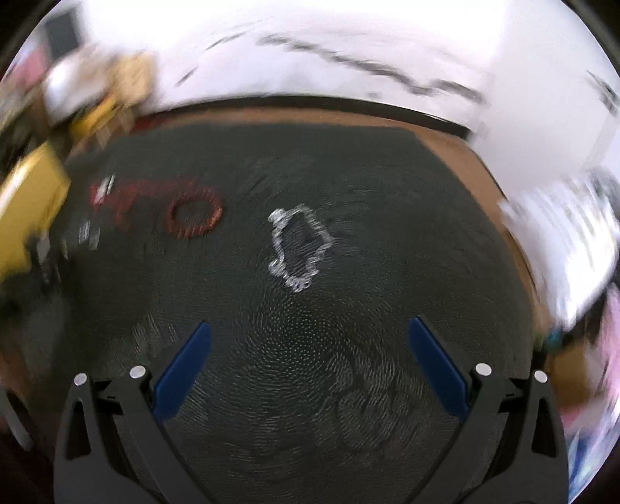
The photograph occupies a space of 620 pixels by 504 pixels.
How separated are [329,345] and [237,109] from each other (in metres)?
1.61

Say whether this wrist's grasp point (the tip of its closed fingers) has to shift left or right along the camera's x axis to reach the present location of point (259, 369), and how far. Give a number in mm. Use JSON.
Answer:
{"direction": "left", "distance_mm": 38}

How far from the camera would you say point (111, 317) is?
155 mm

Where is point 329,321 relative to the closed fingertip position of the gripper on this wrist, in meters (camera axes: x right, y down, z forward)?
(0.012, 0.013, 0.044)

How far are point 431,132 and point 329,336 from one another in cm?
164.9

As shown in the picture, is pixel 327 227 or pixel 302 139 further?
pixel 302 139

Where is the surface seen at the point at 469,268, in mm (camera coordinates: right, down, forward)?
(163, 14, 206)

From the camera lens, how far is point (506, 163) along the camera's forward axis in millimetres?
962

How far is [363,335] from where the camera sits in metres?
0.17

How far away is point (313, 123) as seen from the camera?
0.34 m

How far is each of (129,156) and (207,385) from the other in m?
0.38

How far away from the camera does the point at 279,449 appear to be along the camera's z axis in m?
0.12

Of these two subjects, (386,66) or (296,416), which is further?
(386,66)

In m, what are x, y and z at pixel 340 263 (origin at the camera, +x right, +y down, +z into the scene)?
(0.024, 0.007, 0.202)

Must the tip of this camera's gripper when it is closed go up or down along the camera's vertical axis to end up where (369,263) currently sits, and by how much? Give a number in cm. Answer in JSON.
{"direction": "up", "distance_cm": 2.9}

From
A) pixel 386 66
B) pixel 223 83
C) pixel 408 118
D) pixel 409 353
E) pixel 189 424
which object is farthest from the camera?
pixel 408 118

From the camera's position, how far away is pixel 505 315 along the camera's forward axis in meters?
0.18

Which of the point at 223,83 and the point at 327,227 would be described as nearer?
the point at 327,227

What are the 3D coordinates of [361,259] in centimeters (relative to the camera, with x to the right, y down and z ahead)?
(4.4, 0.4, 20.5)

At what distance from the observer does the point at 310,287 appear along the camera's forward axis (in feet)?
0.62

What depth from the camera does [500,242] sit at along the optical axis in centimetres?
23.1

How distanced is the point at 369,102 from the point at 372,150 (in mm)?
1266

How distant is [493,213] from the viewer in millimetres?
927

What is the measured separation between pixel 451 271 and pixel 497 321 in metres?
0.07

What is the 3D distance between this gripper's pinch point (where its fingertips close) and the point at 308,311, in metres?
0.05

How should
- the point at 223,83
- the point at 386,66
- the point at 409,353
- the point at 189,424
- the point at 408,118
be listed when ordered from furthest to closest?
the point at 408,118
the point at 223,83
the point at 386,66
the point at 409,353
the point at 189,424

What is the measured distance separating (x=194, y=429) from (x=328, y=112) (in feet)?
5.15
